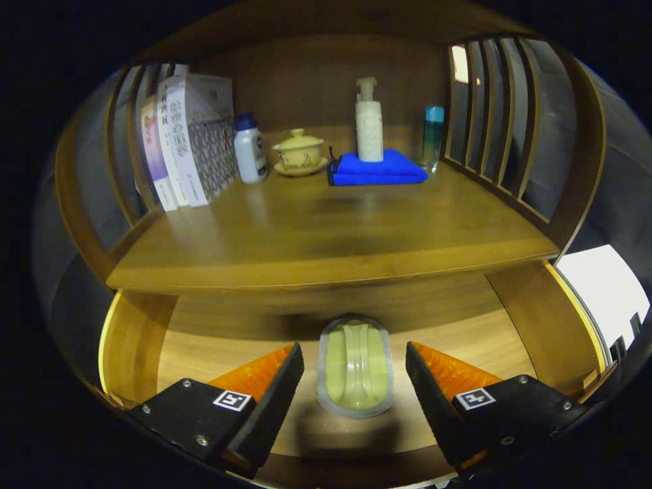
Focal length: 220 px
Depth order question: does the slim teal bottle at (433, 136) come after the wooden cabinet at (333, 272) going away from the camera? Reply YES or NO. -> YES.
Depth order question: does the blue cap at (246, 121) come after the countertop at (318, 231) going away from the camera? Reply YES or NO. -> YES.
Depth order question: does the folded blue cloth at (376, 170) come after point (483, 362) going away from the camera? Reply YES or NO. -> YES.
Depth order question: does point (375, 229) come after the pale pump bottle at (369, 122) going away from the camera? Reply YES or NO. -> NO.
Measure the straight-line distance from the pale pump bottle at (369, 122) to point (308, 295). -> Roughly 30.8cm.
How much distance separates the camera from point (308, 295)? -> Roughly 27.0cm.
